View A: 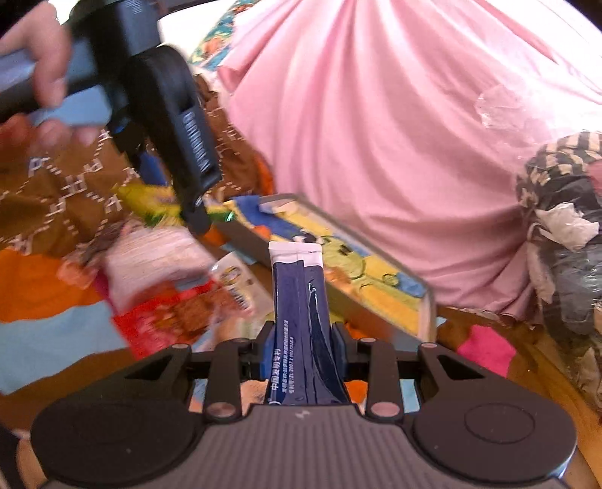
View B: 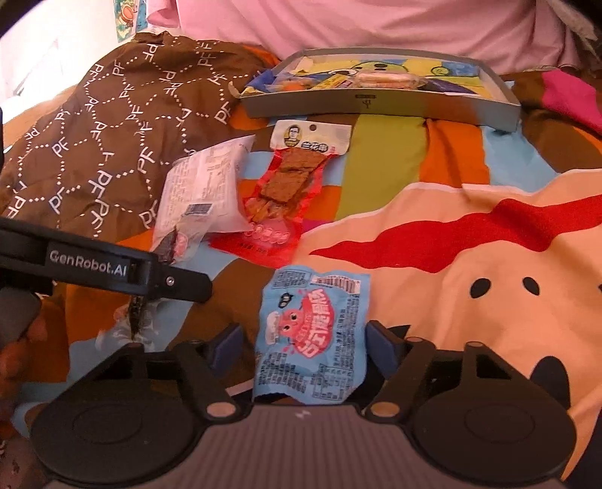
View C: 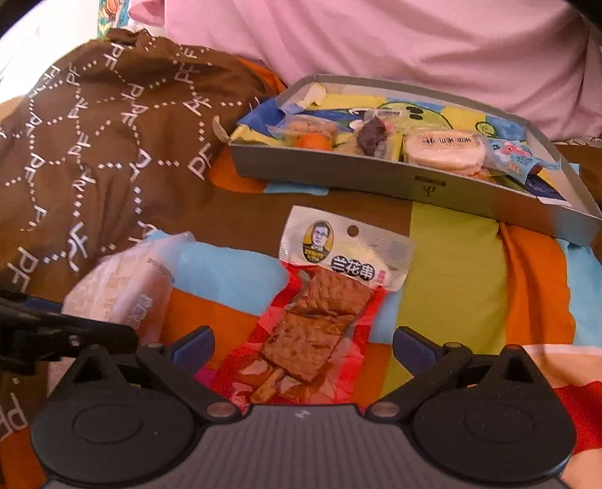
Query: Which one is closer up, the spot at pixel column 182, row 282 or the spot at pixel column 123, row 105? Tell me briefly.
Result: The spot at pixel column 182, row 282, it seems.
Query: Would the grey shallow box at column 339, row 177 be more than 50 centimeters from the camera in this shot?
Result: no
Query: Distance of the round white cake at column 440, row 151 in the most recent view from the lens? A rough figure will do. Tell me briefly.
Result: Somewhere near 20 centimeters.
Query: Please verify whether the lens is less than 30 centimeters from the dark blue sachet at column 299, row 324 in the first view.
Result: yes
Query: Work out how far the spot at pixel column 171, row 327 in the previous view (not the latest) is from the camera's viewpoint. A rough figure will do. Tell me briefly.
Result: That's 16 centimeters.
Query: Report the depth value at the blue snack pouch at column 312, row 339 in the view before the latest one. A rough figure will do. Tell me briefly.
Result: Estimated at 13 centimeters.
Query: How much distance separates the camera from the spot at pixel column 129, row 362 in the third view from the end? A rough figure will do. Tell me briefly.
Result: Somewhere near 19 centimeters.
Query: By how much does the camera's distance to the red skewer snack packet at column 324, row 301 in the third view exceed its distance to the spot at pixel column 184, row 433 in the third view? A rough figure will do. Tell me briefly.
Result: About 11 centimeters.
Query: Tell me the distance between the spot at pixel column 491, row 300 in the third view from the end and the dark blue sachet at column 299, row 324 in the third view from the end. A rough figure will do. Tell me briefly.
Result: I'd say 54 centimeters.
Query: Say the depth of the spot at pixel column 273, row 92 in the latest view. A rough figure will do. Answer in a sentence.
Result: The camera is 34 centimeters from the spot at pixel column 273, row 92 in the latest view.
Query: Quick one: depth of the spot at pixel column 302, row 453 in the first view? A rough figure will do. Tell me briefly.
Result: The depth is 4 centimeters.
